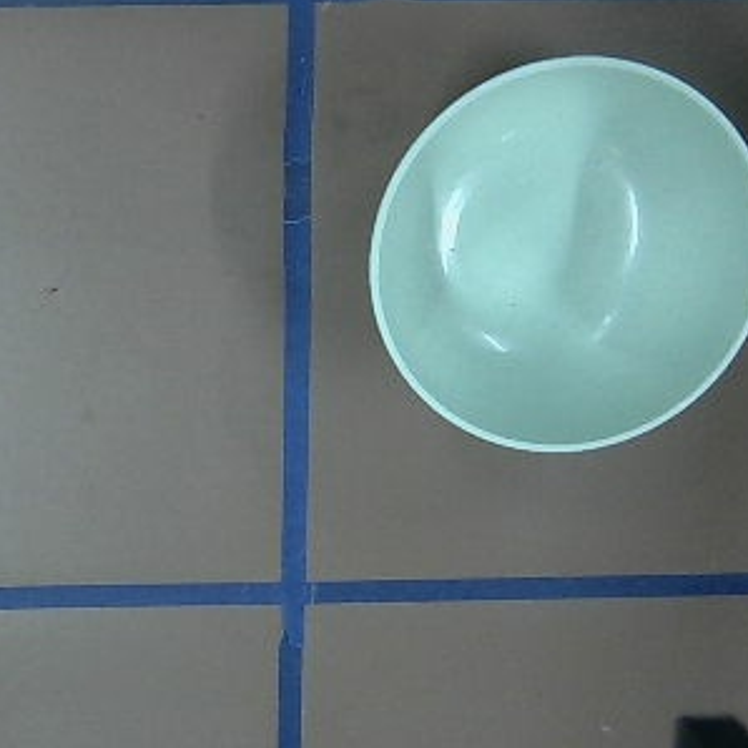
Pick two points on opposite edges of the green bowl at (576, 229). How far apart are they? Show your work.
True span ≈ 13.6 cm
Edges: (426, 400), (717, 109)
Apparent span = √((717 - 426)² + (400 - 109)²) = 412 px
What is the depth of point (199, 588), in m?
0.483
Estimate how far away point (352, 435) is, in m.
0.466
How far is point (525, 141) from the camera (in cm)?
42.8
